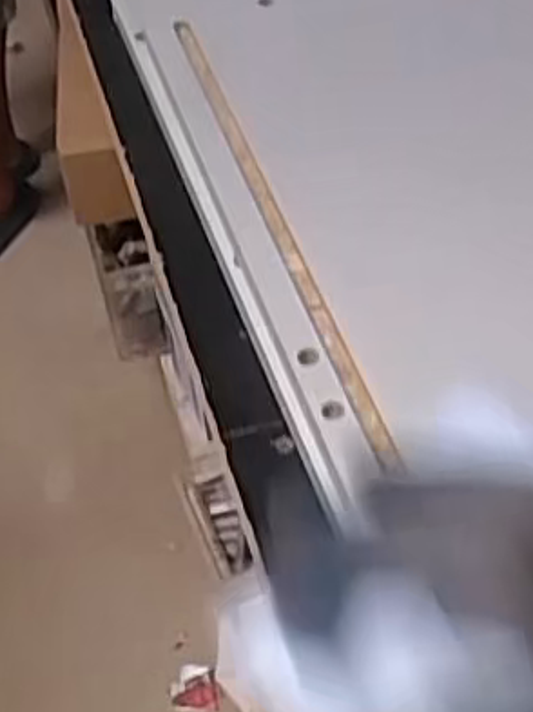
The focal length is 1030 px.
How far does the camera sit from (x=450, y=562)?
0.356 m

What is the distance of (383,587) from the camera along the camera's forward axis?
1.107ft

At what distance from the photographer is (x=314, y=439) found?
43.9 cm

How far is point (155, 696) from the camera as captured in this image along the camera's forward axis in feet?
3.938

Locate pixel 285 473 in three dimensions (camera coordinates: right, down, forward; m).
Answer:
(0.009, 0.053, 0.463)

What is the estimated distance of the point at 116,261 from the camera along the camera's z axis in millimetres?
1077

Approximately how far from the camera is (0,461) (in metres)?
1.466

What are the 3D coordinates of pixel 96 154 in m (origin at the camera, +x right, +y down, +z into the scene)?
(-0.156, -0.187, 0.954)

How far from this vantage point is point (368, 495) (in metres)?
0.394

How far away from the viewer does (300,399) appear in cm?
44.7

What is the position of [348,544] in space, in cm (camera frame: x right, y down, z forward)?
(3.1, 7.0, 38.4)

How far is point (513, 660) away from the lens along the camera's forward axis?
333 mm
